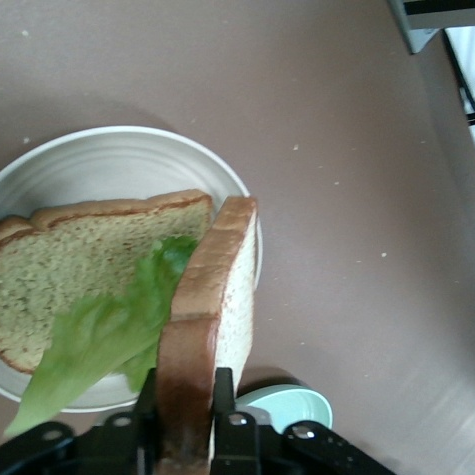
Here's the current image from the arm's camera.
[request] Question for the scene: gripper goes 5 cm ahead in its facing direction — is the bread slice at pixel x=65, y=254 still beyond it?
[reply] yes
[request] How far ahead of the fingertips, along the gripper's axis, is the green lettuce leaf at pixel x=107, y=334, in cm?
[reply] Looks like 5.7 cm.
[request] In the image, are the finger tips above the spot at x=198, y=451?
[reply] Yes.
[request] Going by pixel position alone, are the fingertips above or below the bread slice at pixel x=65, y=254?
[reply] In the image, the fingertips are below the bread slice at pixel x=65, y=254.
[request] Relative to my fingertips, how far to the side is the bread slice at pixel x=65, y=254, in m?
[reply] 0.077 m to the left, more or less.
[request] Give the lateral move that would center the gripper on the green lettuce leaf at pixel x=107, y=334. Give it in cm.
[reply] For the green lettuce leaf at pixel x=107, y=334: 5.1 cm to the left.
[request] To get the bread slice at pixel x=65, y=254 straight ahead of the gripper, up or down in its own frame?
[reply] To aim directly at the bread slice at pixel x=65, y=254, the end effector must shift, in its own frame, up.
